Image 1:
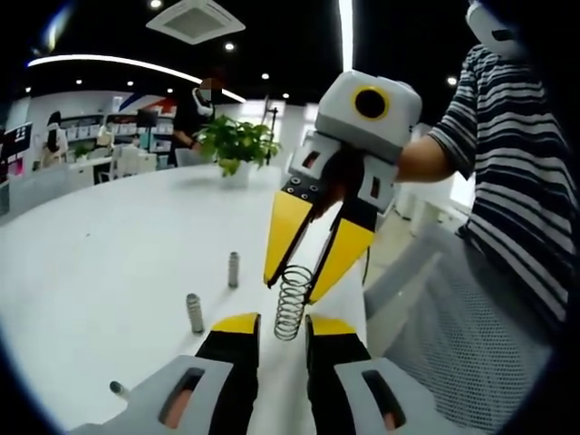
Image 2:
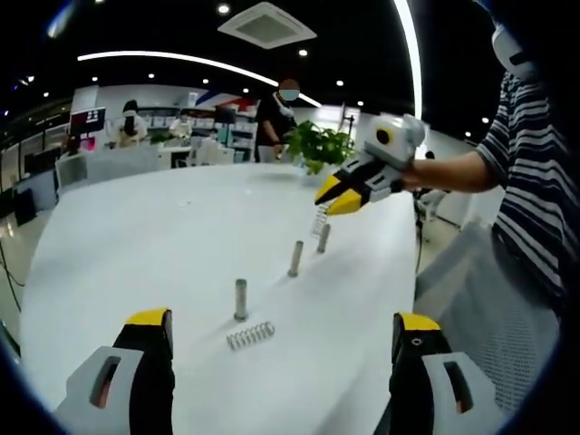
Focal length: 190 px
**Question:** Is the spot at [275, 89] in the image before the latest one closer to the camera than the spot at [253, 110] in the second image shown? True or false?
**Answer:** true

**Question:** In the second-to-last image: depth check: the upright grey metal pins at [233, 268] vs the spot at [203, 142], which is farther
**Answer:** spot at [203, 142]

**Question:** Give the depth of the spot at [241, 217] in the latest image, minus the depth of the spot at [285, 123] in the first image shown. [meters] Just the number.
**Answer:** -3.947

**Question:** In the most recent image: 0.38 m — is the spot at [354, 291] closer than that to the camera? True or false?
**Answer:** true

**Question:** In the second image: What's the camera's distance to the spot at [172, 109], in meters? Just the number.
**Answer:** 3.256

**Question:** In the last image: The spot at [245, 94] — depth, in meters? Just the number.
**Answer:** 4.532

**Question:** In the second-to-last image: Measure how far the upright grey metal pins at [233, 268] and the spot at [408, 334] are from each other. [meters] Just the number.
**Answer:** 0.273

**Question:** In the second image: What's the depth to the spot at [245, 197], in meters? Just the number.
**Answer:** 0.617

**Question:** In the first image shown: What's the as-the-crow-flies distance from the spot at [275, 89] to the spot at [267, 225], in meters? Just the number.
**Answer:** 4.925

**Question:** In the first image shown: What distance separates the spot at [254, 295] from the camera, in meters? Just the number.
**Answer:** 0.259

